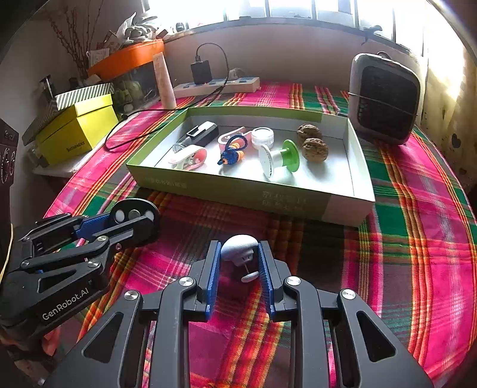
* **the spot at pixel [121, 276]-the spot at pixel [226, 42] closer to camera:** spot at pixel [121, 276]
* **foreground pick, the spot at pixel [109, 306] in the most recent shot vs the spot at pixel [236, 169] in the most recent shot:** spot at pixel [109, 306] in the most recent shot
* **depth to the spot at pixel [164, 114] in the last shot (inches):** 14
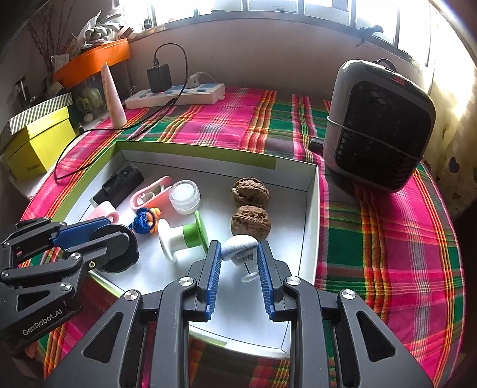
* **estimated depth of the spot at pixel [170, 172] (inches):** 8
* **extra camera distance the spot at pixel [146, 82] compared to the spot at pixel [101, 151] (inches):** 8
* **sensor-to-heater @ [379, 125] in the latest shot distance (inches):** 5
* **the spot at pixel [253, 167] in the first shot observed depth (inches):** 8
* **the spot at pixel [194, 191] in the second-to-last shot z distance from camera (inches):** 7
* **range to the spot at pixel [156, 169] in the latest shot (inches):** 8
